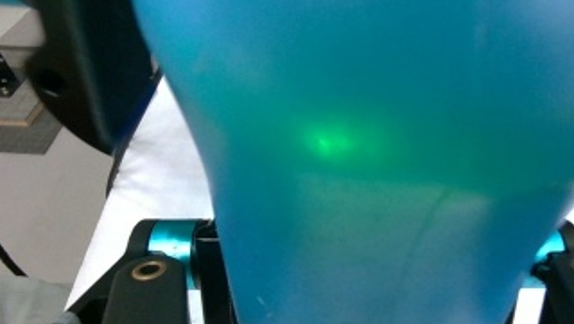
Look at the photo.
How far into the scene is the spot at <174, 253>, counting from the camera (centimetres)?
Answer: 8.1
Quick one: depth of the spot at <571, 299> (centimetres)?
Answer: 6.1
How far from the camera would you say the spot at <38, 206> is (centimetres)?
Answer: 113.8
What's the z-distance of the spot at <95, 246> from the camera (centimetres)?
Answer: 29.5
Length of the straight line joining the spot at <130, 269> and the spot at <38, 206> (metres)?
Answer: 1.275
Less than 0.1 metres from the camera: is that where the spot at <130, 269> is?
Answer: Yes
